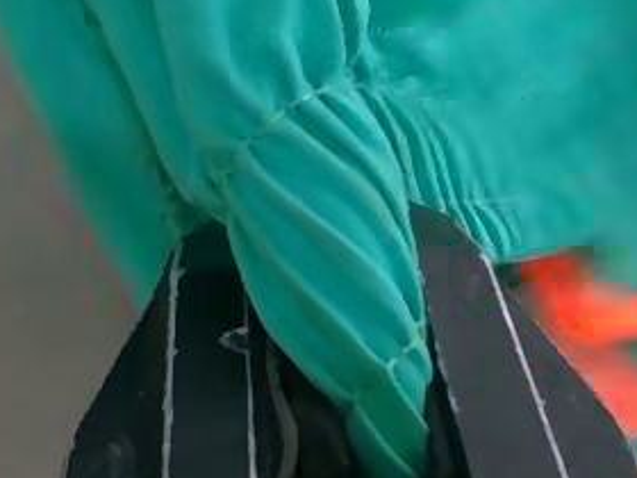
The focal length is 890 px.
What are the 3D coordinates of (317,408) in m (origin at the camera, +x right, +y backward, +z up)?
(0.000, -0.065, -0.012)

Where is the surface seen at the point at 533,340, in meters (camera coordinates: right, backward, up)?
(0.016, -0.069, -0.007)

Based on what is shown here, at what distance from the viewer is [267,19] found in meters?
0.073

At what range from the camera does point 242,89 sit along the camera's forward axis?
0.072 m

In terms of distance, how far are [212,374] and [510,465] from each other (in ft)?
0.068

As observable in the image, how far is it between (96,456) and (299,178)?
0.025 meters

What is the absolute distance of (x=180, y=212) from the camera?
0.253ft

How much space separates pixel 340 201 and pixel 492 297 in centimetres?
1.4

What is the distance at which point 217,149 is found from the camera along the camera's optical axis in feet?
0.235

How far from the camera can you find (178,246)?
7.1 centimetres

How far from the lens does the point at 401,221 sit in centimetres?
7.1

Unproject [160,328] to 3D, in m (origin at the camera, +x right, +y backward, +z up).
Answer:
(-0.012, -0.065, -0.007)

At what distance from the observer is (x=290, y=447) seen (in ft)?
0.209

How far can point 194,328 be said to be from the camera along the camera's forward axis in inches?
2.58

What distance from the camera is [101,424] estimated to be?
2.39 inches

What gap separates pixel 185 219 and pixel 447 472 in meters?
0.030
